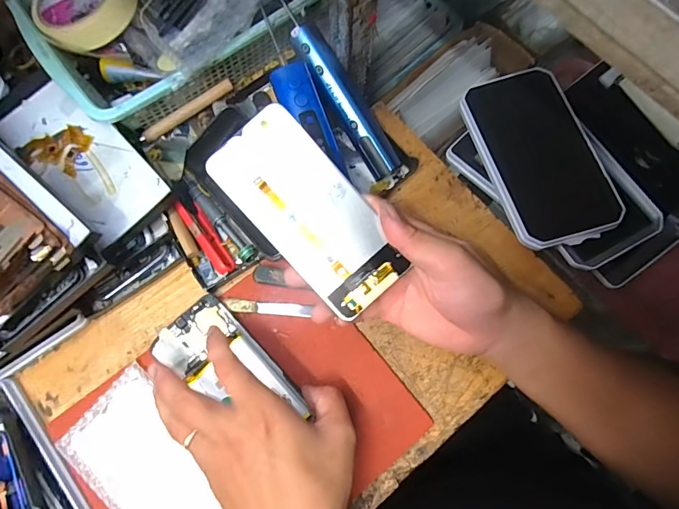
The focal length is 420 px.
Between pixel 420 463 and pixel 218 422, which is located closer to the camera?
pixel 218 422

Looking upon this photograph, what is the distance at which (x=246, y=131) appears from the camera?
0.991ft

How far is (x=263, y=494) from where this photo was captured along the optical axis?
26.8 centimetres

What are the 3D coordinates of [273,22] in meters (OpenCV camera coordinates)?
(-0.059, -0.210, 0.375)

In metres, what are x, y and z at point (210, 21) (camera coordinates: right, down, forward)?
(-0.110, -0.200, 0.357)

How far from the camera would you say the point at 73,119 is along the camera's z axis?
37.8cm

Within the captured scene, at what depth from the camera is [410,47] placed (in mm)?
563

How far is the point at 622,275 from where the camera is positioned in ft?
1.294

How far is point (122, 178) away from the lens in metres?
0.369

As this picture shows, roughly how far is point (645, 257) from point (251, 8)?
0.425 m

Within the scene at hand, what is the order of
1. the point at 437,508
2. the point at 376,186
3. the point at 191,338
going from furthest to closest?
1. the point at 376,186
2. the point at 191,338
3. the point at 437,508

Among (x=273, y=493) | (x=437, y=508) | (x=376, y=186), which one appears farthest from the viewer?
(x=376, y=186)

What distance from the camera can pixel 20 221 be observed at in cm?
30.8

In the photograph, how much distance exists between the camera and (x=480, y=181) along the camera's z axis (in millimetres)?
425

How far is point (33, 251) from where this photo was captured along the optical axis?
28.3cm

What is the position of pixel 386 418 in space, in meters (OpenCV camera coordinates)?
(0.040, 0.138, 0.350)

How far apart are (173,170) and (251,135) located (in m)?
0.139

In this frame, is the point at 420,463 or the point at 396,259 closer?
the point at 396,259

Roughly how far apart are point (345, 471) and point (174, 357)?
0.171 metres

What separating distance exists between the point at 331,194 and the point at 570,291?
0.789ft

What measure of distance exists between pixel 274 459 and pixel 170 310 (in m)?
0.176

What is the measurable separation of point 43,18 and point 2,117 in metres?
0.102

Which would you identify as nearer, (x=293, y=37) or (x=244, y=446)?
(x=244, y=446)
